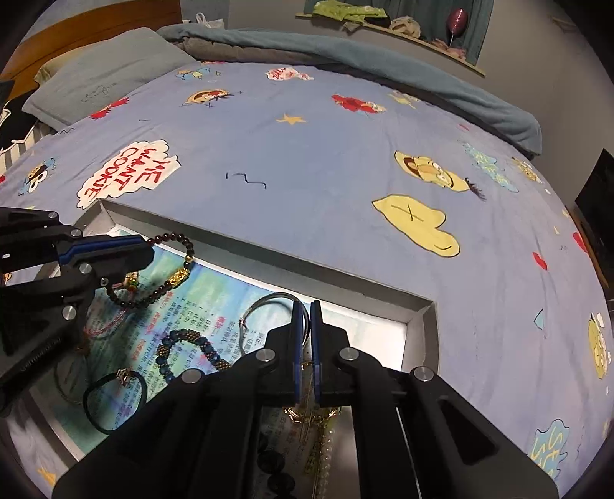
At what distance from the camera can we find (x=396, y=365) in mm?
127

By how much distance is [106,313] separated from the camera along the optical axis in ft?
0.422

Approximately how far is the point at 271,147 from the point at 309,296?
0.215 metres

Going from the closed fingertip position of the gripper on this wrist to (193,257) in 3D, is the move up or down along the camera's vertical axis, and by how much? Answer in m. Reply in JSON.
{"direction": "up", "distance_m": 0.032}

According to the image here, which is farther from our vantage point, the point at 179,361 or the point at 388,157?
the point at 388,157

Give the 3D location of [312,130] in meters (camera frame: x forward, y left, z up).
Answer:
(0.330, -0.013, 0.187)

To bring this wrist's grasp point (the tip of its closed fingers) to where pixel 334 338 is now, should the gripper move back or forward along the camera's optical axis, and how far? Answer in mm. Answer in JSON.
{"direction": "back", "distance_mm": 38}

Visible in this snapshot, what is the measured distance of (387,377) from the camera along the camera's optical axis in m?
0.065

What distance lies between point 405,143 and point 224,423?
0.425 m

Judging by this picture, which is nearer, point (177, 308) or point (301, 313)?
point (301, 313)

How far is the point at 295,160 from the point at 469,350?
0.263 m

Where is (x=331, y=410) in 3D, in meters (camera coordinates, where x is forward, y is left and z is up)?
(0.110, -0.016, -0.089)

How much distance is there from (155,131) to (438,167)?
1.546 feet

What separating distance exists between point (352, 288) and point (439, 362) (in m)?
0.067

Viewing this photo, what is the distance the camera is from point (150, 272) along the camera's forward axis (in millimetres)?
155

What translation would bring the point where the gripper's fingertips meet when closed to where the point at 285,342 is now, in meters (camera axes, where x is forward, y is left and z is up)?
(-0.041, 0.008, 0.000)

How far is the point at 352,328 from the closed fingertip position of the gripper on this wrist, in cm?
3.4

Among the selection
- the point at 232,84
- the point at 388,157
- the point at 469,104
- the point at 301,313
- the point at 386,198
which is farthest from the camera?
the point at 469,104

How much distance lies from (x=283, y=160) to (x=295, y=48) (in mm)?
767

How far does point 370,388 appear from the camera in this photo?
6.1 cm

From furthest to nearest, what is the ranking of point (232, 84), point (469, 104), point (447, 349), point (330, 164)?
point (469, 104) → point (232, 84) → point (330, 164) → point (447, 349)

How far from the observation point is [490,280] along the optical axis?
181 millimetres

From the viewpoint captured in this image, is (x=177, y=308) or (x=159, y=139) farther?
(x=159, y=139)

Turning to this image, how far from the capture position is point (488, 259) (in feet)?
0.652

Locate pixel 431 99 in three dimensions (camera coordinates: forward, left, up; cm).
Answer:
(64.1, -46.8, 55.7)

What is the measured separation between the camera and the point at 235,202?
21.0 centimetres

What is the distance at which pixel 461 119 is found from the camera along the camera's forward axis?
59.7cm
